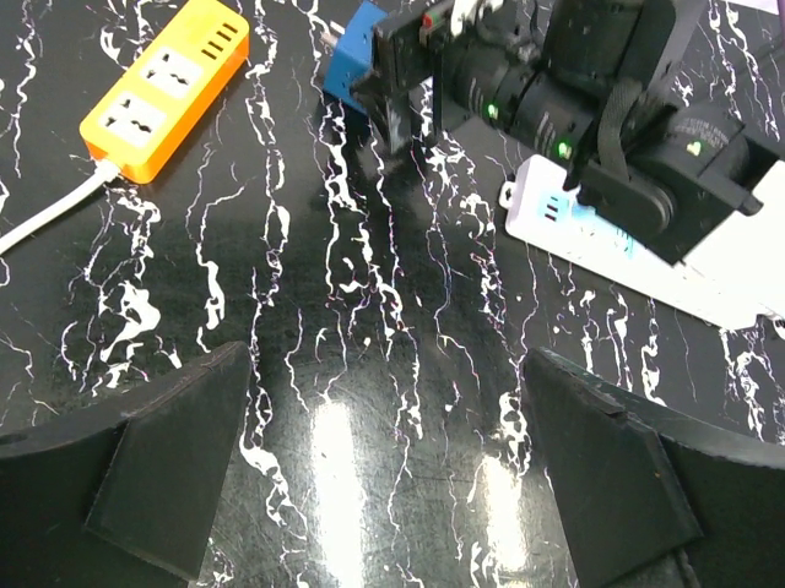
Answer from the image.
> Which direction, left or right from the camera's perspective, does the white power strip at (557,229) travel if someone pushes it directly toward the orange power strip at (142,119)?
left
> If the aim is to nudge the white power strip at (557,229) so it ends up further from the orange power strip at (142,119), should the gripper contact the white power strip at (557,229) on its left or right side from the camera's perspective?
left
